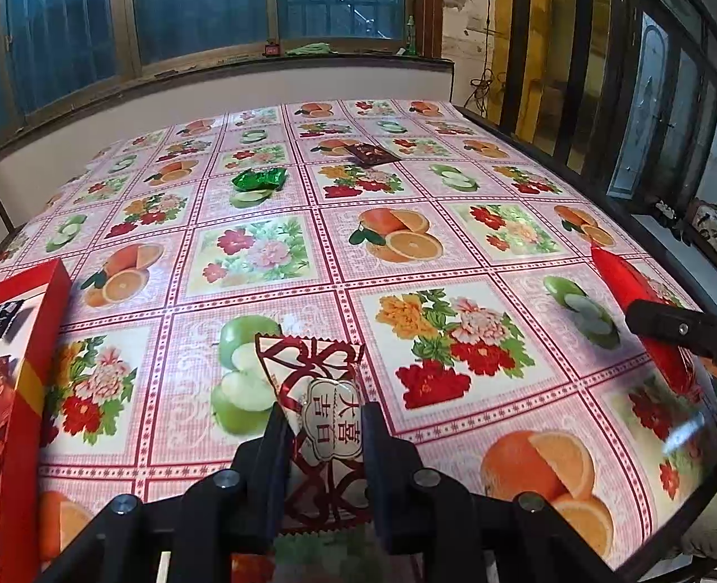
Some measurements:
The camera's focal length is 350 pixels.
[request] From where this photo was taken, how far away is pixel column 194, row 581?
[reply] roughly 3.9 centimeters
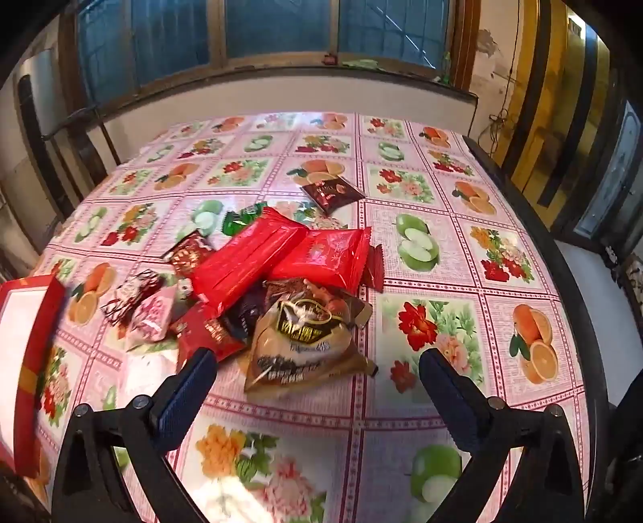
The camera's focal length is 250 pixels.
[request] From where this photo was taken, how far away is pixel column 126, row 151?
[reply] roughly 115.4 centimeters
